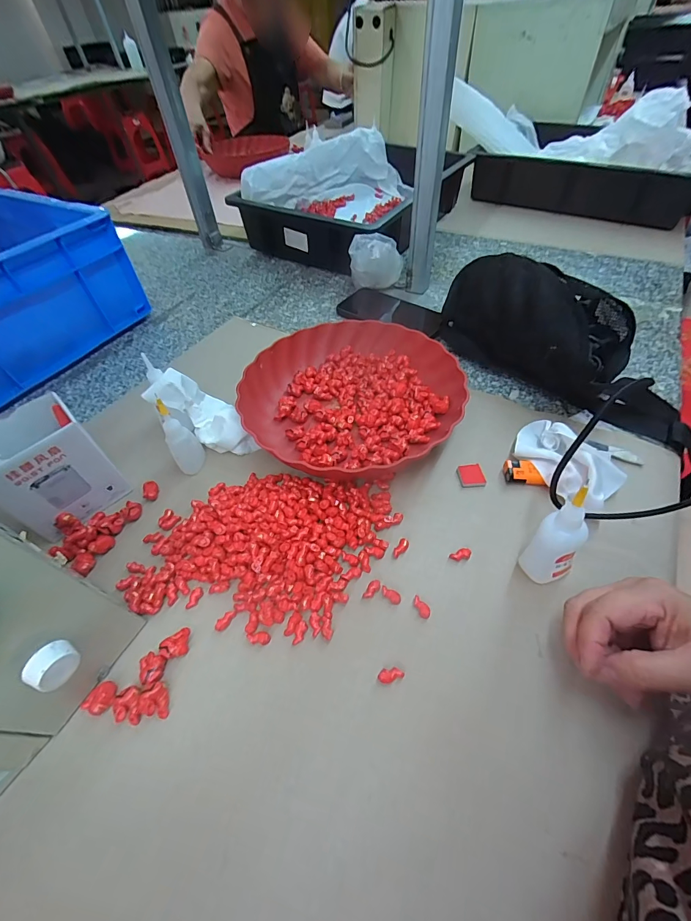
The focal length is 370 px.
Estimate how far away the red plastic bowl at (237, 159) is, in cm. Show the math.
Endpoints: (198, 153), (290, 149)
Actual size ≈ 27.3 cm
Size in pixels = √((290 − 198)² + (153 − 149)²) = 92 px
Depth = focal length × actual size / size in pixels = 370 × 27.3 / 92 = 109.8 cm
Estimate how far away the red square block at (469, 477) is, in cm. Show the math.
Endpoints: (457, 475), (484, 475)
Actual size ≈ 2.8 cm
Size in pixels = 484 − 457 = 27 px
Depth = focal length × actual size / size in pixels = 370 × 2.8 / 27 = 38.4 cm
